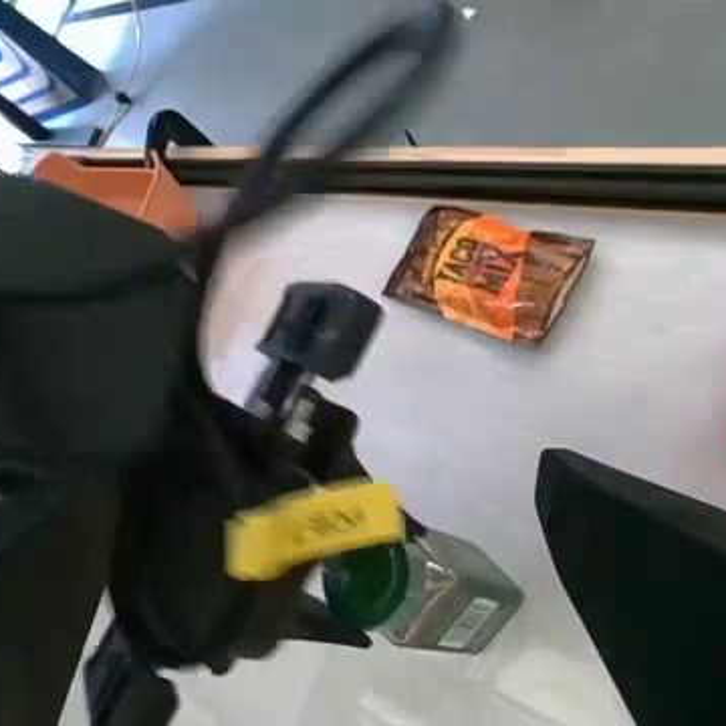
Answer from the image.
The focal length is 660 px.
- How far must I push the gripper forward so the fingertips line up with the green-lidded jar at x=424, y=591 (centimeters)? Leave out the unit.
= 12.4
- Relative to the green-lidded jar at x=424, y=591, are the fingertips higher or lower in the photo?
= higher
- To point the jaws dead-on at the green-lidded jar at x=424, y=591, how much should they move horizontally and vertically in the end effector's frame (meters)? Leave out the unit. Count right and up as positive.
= [0.052, -0.128]
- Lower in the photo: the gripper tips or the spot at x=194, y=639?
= the spot at x=194, y=639
